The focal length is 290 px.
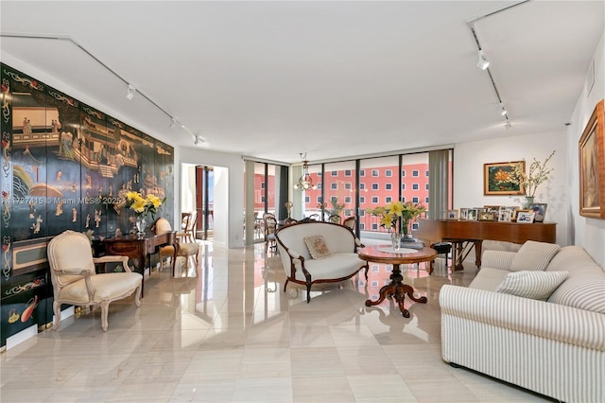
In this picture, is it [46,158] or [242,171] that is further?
[242,171]

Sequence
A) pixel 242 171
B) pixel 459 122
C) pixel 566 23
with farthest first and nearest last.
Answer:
pixel 242 171 > pixel 459 122 > pixel 566 23

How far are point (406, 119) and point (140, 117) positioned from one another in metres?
4.52

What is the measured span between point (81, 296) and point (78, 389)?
1197 mm

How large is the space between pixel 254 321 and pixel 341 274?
61.3 inches

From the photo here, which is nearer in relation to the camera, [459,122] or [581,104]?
[581,104]

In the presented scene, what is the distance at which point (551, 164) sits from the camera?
19.0ft

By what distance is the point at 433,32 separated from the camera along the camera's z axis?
8.05 ft

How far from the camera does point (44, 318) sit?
10.5 feet

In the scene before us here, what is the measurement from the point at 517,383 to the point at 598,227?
5.90 ft

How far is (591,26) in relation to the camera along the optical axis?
2391 millimetres

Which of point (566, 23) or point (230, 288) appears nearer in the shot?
point (566, 23)

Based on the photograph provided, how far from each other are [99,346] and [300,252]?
2.78m

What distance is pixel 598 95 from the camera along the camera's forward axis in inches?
105

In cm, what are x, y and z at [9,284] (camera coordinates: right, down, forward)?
(-280, 79, 281)

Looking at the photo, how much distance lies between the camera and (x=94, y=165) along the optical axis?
13.3 ft

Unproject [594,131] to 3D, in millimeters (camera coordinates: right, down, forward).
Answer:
(2717, -647, 2736)

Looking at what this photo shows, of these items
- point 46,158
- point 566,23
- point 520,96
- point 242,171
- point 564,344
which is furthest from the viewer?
point 242,171

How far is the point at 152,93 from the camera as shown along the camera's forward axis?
3812 millimetres

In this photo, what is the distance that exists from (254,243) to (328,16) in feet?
26.4

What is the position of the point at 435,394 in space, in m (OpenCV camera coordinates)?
(0.94, 1.37, 2.08)

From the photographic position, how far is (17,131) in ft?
9.57

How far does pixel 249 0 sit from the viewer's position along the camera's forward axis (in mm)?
2033
